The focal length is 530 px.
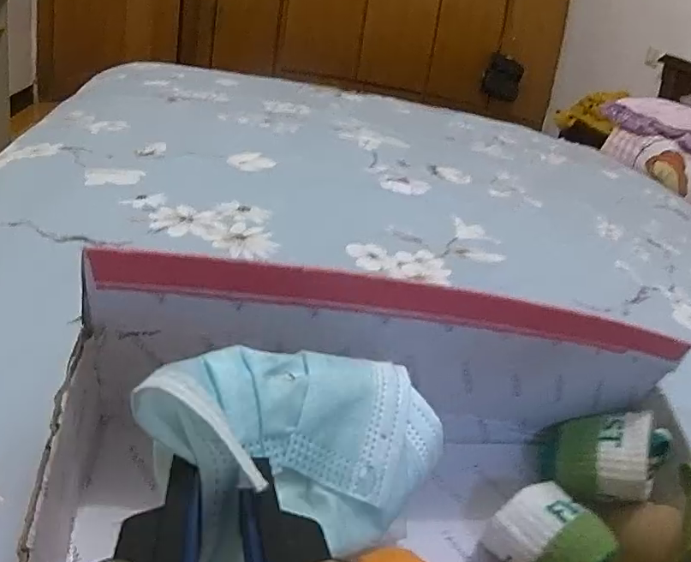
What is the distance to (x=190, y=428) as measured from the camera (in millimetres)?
110

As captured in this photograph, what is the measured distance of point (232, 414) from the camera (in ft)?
0.421

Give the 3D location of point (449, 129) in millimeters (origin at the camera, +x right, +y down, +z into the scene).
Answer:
(235, -324, 1094)

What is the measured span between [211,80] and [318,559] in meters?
1.102

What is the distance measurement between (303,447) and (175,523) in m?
0.057

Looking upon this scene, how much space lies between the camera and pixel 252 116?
0.772 metres

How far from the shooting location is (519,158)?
1.017 meters

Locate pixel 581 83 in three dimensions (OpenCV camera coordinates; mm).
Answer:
(1393, -1113, 2627)

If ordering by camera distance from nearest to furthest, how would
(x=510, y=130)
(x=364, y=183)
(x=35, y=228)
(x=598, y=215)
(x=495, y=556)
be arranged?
1. (x=495, y=556)
2. (x=35, y=228)
3. (x=364, y=183)
4. (x=598, y=215)
5. (x=510, y=130)

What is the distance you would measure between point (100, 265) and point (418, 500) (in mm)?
164

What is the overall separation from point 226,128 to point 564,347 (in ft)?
1.889

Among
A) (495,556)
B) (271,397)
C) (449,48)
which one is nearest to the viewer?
(271,397)

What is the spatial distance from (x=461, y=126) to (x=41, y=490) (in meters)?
1.206

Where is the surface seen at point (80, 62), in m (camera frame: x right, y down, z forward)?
(-1.554, -1.425, 2.782)

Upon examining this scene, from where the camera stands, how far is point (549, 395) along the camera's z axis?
238 mm

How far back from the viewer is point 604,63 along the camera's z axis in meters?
2.420

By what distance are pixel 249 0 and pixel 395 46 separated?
801 millimetres

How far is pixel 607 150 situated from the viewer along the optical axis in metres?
1.488

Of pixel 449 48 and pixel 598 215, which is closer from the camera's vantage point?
pixel 598 215

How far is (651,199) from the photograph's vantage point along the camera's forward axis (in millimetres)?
1035

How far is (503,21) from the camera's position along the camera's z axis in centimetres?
264.2

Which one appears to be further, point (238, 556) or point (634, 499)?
point (634, 499)

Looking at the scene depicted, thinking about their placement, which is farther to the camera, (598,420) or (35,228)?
(35,228)
